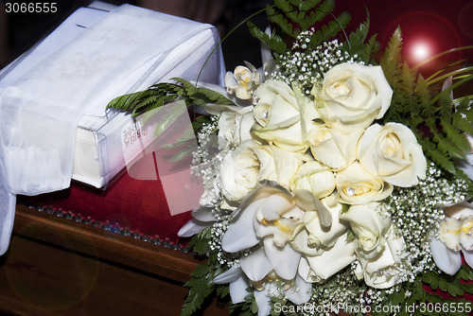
| larger camera distance the green leaf seen at 392,56 or point 21,157 | point 21,157 |
| point-to-point distance point 143,238–the green leaf seen at 392,56 | 372 mm |
| point 143,238 z distance from camera | 1018 mm |
| farther of point 269,205 and point 44,266 | point 44,266 |
| Euclidean distance point 44,266 to point 269,205 | 433 mm |
